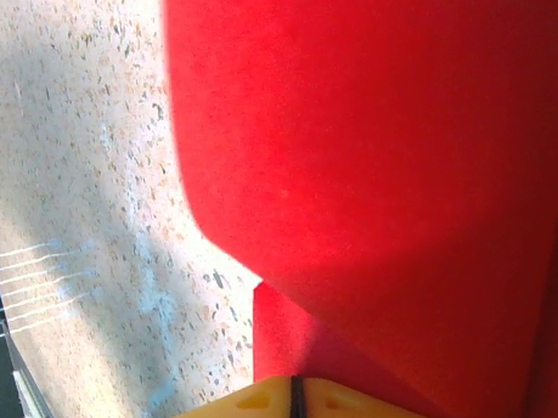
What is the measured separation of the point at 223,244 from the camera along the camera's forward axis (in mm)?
109

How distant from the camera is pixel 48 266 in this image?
29.2 cm

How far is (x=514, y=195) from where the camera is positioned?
5.4 centimetres

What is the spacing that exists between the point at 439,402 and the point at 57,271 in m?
0.25

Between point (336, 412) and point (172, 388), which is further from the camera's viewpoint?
point (172, 388)

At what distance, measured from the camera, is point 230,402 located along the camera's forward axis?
0.251 feet

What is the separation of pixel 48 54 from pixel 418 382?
0.19 metres

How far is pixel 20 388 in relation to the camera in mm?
641

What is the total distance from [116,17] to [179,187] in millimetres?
51

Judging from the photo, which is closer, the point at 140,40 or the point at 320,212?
the point at 320,212

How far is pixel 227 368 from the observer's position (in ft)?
0.41

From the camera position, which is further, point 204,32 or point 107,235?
point 107,235

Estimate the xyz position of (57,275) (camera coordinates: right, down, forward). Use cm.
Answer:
(-12.7, 3.8, 27.4)

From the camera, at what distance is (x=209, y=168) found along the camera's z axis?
0.11m

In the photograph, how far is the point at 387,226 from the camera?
6.8 cm

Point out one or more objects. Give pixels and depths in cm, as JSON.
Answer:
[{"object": "paper", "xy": [388, 111], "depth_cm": 6.3}]

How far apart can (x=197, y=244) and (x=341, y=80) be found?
0.223 ft

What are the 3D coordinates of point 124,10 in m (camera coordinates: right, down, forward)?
(-0.040, -0.052, 0.126)
